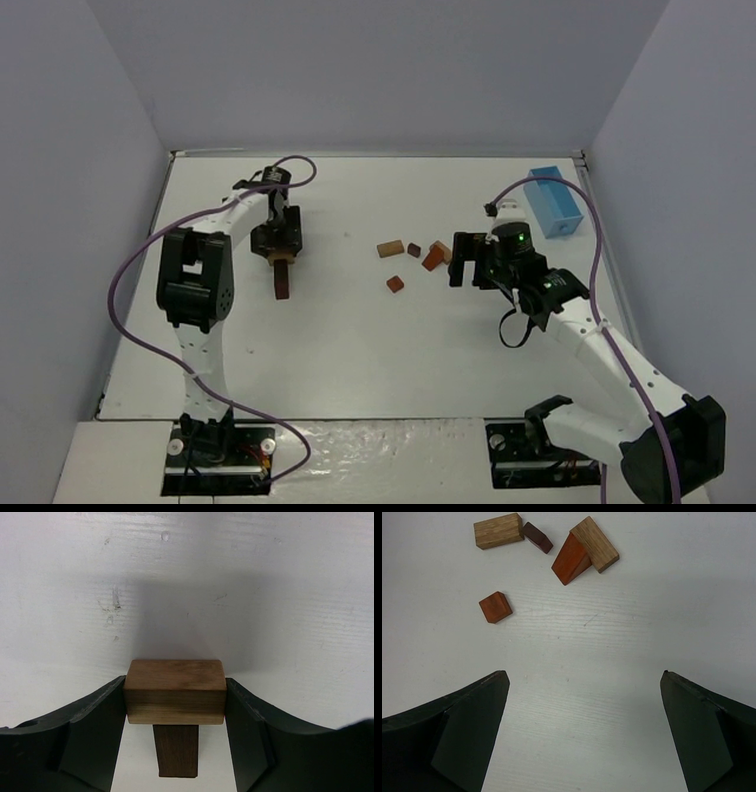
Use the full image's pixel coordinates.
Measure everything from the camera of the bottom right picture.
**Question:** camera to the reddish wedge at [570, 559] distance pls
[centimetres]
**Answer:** Somewhere near 28.2 centimetres.

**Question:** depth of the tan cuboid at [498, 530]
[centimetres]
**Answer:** It's 30.8 centimetres away.

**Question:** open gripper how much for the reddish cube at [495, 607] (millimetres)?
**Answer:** Close to 32 millimetres.

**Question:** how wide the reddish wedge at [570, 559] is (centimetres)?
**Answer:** Just about 3.4 centimetres.

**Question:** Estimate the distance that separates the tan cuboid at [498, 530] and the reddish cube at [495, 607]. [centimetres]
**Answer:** Straight line: 9.3 centimetres.

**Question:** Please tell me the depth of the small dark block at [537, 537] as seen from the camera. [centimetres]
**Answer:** Depth: 28.4 centimetres.

